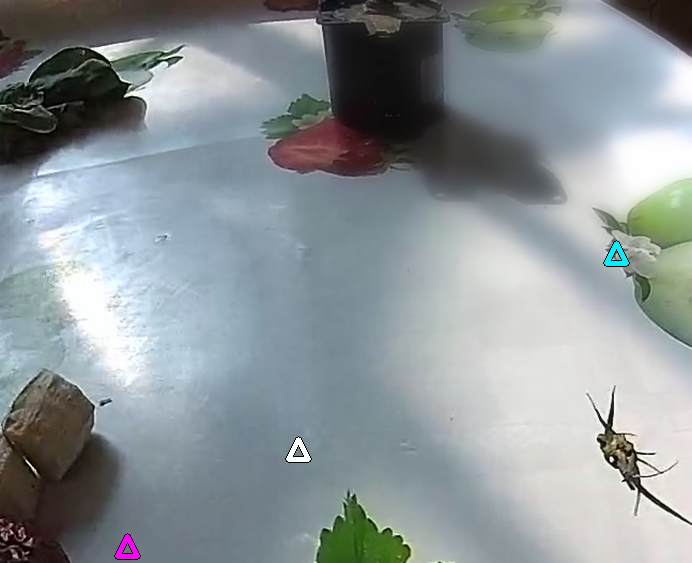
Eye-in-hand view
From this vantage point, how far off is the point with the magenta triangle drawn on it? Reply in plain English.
Somewhere near 6.1 inches.
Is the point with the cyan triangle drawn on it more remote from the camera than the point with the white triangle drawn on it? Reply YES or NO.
YES
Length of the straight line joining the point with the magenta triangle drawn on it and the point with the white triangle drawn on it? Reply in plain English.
Roughly 2.1 inches.
